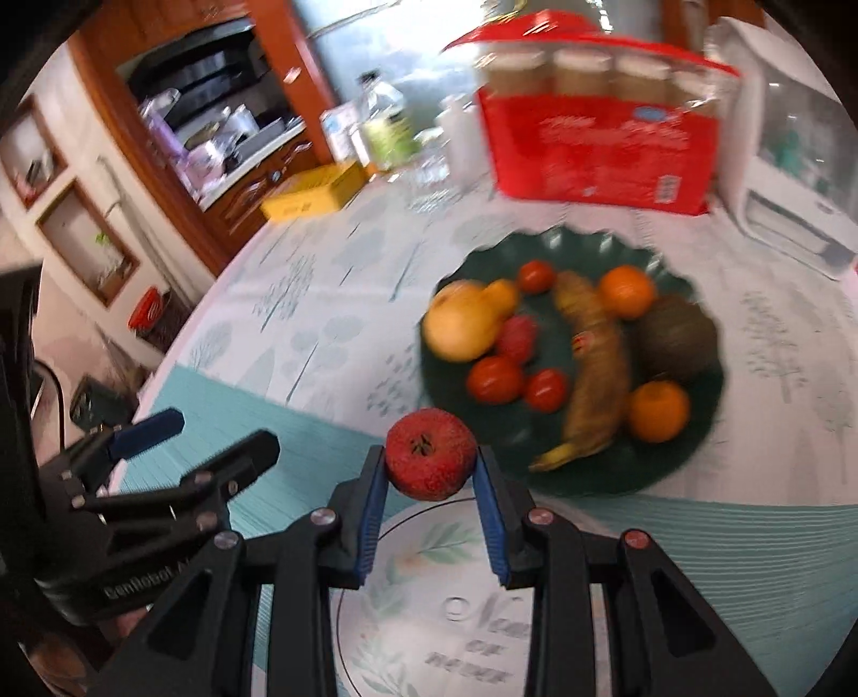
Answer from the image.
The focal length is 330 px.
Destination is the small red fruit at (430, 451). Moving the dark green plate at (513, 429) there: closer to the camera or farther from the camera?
closer
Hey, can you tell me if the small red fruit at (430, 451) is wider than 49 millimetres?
nope
